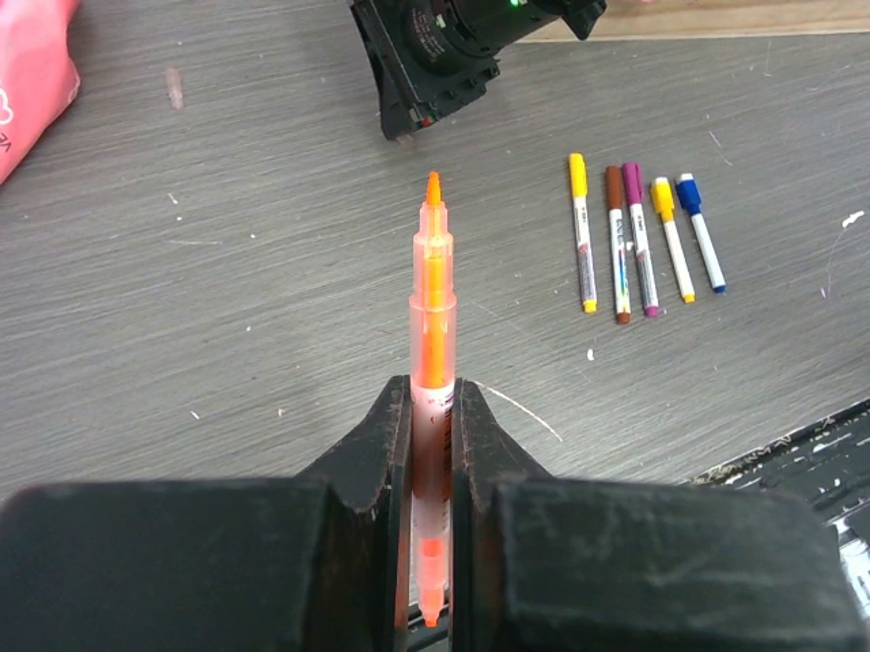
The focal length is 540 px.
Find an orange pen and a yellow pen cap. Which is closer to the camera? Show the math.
Orange pen: at (432, 299), depth ≈ 10.8 cm
Yellow pen cap: at (662, 197), depth ≈ 45.8 cm
Comparison: 10.8 < 45.8
Answer: orange pen
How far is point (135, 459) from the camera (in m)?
0.349
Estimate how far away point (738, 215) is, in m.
0.479
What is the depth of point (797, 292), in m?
0.466
